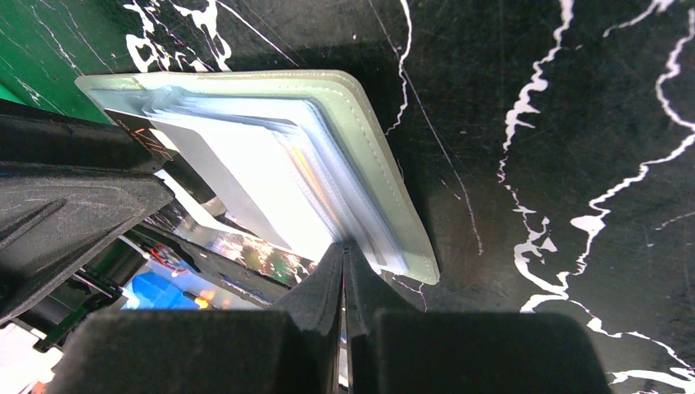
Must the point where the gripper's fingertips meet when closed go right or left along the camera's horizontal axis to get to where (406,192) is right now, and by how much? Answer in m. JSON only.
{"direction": "right", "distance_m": 0.025}

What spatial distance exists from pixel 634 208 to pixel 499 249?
4.2cm

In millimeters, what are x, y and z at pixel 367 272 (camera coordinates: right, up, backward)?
(6, -21, -104)

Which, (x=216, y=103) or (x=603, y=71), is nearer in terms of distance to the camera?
(x=603, y=71)

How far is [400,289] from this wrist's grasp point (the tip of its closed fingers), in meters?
0.06

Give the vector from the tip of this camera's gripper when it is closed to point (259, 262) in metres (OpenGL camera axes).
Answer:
(-0.061, -0.030, -0.127)

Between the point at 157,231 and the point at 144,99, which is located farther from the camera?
the point at 157,231

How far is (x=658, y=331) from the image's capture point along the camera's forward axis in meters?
0.11

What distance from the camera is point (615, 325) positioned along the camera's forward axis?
0.12m

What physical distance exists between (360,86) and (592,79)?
45mm

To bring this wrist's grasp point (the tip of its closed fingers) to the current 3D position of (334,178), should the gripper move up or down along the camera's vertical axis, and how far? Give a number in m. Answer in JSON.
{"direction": "up", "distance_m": 0.024}

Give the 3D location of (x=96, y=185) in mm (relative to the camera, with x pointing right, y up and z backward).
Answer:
(-93, 6, -130)

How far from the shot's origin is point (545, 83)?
67 mm

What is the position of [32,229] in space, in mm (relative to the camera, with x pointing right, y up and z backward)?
(-117, -11, -130)

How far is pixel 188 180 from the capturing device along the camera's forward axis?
0.16 metres

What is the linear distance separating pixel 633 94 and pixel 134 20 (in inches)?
5.24

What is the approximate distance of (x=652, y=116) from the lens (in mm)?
62

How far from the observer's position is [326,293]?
0.09 m

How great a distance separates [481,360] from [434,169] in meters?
0.07

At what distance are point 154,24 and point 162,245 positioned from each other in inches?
14.82

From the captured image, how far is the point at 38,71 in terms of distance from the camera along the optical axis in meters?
0.18

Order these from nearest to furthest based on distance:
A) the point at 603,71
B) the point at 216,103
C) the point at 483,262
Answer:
the point at 603,71
the point at 216,103
the point at 483,262

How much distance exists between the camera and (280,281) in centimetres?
29.3

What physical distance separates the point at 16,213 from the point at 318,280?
0.11m

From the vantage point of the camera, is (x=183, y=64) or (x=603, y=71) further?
(x=183, y=64)

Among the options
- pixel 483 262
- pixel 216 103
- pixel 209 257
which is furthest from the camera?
pixel 209 257

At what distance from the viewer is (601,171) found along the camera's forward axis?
7.6cm
